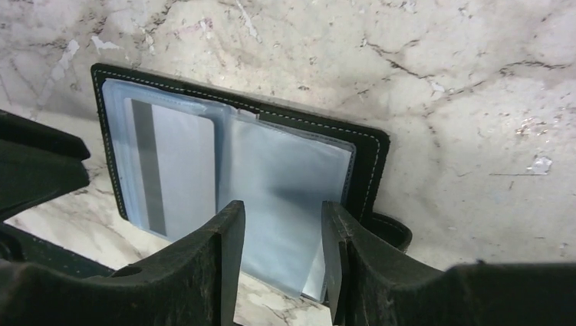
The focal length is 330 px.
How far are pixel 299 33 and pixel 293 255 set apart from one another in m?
0.109

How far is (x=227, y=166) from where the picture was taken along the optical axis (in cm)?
16.9

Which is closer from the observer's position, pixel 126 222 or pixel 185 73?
pixel 185 73

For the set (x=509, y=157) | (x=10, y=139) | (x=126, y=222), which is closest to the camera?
(x=509, y=157)

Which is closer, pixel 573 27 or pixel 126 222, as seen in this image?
pixel 573 27

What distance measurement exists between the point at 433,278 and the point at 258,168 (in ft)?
0.415

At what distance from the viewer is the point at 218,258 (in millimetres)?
100

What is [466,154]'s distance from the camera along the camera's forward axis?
0.427 feet

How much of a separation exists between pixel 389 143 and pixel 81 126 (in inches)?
7.34

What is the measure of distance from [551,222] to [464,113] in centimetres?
5.7

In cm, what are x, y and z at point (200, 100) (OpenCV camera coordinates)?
(-4.2, -3.0, 16.2)

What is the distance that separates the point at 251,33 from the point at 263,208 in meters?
0.083

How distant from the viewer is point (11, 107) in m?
0.229

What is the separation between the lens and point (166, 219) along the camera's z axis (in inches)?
7.92

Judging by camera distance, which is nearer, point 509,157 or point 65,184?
point 509,157

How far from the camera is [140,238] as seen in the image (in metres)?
0.236

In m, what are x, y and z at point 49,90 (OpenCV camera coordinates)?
(-0.147, -0.045, 0.208)

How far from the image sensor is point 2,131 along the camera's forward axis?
151mm

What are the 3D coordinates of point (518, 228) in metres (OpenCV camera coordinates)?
(0.096, 0.027, 0.134)

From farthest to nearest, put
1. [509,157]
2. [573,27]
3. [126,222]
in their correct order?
1. [126,222]
2. [509,157]
3. [573,27]

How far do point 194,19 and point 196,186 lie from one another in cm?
8.2

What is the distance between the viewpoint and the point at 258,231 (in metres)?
0.178

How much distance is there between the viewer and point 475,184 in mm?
133
